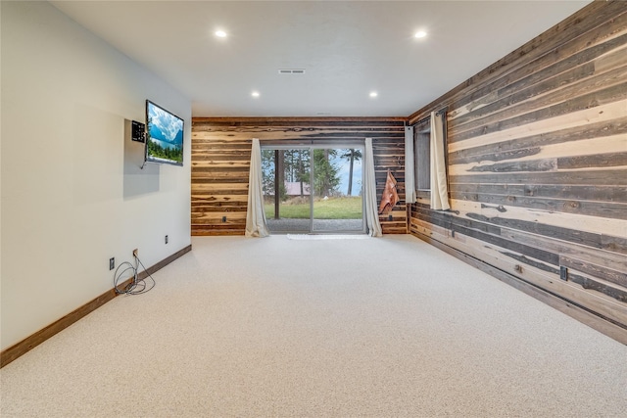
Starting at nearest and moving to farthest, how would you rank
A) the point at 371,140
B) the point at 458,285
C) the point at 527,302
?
the point at 527,302 < the point at 458,285 < the point at 371,140

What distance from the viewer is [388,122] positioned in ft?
19.2

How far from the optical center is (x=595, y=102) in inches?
82.9

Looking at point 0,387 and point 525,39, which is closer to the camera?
point 0,387

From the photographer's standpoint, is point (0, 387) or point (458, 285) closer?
point (0, 387)

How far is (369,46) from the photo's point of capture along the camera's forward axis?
2.78 meters

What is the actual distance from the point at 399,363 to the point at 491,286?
1.88 m

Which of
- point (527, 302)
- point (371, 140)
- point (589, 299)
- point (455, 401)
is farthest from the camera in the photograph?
point (371, 140)

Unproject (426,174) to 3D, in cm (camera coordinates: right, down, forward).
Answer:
(220, -67, 538)

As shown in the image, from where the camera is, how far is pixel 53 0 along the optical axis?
6.61 feet

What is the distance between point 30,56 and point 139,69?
4.54 feet

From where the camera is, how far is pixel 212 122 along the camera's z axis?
580 centimetres

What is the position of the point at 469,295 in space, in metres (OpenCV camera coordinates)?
(1.55, 0.86, 2.74)

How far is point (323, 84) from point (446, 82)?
1.69 meters

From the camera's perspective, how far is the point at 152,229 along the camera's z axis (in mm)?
3463

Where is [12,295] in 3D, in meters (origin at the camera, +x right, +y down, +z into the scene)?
(-1.94, 0.55, 1.77)

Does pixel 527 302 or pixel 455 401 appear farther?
pixel 527 302

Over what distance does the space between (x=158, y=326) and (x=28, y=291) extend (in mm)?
860

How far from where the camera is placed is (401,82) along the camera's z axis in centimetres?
381

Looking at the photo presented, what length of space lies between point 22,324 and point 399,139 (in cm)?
595

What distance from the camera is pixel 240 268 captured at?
3646mm

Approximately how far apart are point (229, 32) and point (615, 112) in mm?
3102

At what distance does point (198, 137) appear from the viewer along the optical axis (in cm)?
582
